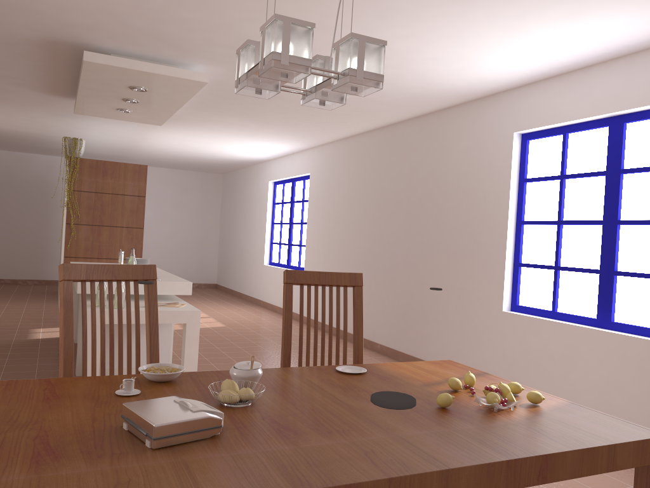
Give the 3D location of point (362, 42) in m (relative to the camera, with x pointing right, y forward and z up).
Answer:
(0.09, 1.39, 0.50)

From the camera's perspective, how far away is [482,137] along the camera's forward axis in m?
4.84

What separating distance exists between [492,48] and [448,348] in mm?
2639

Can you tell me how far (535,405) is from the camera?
167 centimetres

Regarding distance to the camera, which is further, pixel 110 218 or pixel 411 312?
pixel 110 218

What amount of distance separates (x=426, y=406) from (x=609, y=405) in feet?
8.58

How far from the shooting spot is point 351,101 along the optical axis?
17.3ft

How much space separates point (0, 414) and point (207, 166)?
10.1 m

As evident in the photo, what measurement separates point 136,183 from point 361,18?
4.60 metres

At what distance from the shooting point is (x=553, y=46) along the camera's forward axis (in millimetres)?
3560

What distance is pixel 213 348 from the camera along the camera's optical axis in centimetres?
584

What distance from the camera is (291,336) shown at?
2216mm

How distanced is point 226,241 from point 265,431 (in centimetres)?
1066

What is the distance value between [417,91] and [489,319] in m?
2.00

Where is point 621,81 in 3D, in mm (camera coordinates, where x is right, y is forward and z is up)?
(1926, 3662, 1055)

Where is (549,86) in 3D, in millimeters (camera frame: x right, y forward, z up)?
(1674, 4200, 1177)

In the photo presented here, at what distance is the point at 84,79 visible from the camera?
451 cm

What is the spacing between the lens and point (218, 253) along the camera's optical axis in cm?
1234

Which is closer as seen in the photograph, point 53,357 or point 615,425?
point 615,425

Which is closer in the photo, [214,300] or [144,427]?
[144,427]

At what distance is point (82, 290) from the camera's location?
6.12 feet

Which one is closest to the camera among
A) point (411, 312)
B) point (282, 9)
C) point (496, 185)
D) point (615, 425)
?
point (615, 425)

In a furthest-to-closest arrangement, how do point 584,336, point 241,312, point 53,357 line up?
point 241,312 > point 53,357 > point 584,336
